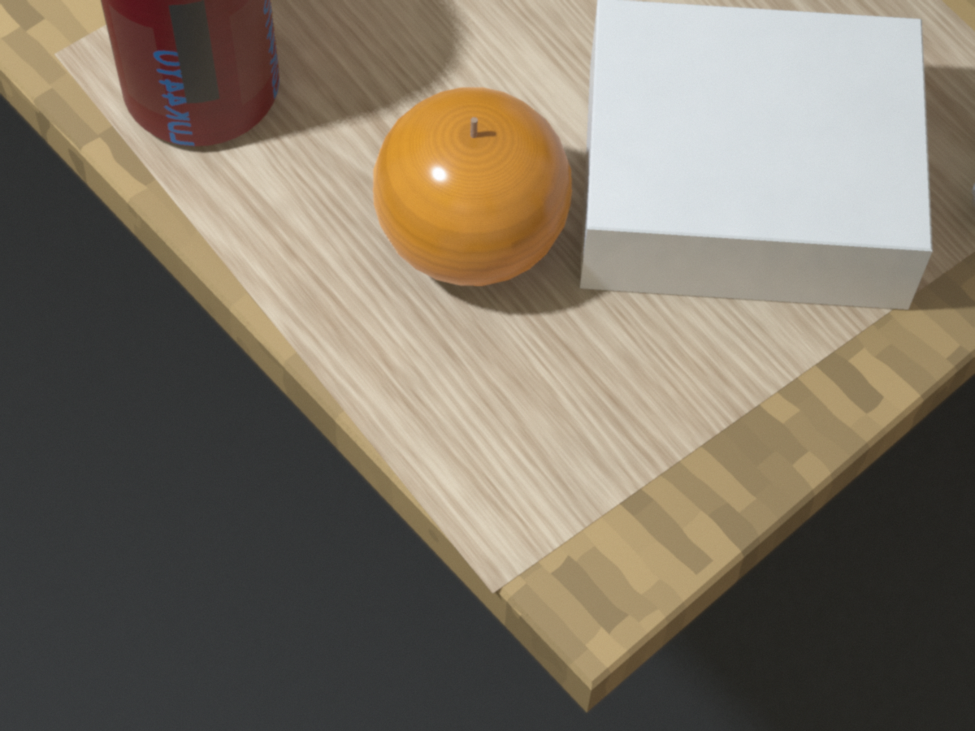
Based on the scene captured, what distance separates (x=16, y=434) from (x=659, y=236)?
0.849 m

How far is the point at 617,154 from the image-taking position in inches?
31.57

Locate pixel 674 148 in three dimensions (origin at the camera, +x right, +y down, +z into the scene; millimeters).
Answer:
(73, -85, 804)

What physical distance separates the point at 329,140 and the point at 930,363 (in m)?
0.261

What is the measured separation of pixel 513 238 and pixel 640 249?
53mm

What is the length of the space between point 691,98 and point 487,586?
209 millimetres

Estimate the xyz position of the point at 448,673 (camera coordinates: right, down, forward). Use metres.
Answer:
(-0.027, 0.216, 1.446)

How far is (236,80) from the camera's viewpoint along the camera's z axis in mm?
819

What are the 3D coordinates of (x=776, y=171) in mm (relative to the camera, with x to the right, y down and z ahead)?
(112, -75, 800)

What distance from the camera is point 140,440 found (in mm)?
1524

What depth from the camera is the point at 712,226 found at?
78.8 cm

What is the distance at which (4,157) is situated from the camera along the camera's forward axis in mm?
1636

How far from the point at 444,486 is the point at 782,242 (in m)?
0.159

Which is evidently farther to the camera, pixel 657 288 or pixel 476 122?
pixel 657 288

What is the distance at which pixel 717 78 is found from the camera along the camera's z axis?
0.820m

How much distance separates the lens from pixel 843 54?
82.7 cm

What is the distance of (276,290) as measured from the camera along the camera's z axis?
825 mm

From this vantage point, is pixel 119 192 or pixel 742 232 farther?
pixel 119 192

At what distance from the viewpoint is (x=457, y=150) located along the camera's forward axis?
0.773 metres

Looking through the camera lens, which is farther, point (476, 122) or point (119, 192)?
point (119, 192)
